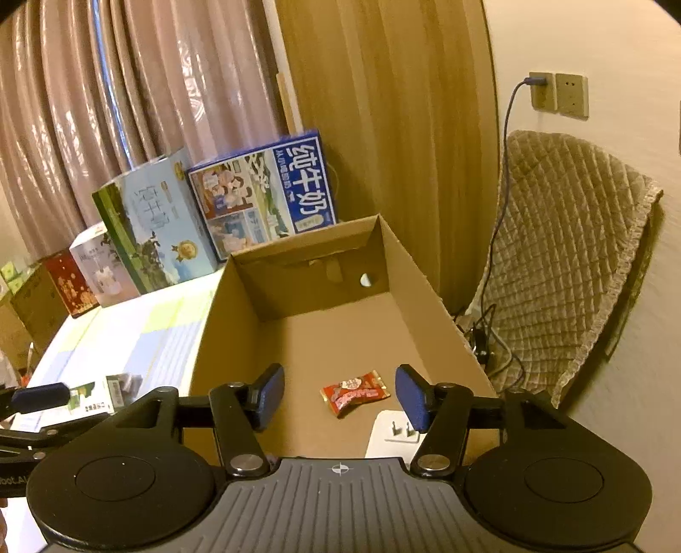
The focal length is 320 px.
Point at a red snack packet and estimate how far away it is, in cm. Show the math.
Position in the image: (356, 394)
Edges: (349, 379), (360, 404)
Apparent span = sqrt((360 - 349)^2 + (404 - 379)^2) = 27 px
Actual span: about 3.1 cm
Distance from the camera = focal length * actual span / apparent span = 320 * 3.1 / 27 = 36.7 cm
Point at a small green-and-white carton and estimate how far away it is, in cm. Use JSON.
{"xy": [96, 398], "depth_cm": 36.0}
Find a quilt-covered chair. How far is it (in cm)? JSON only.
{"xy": [566, 264], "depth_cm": 51.2}
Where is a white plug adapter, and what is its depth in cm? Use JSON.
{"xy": [392, 432], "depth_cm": 27.2}
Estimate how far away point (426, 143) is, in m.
0.694
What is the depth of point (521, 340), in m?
0.695
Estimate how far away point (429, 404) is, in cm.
9.5
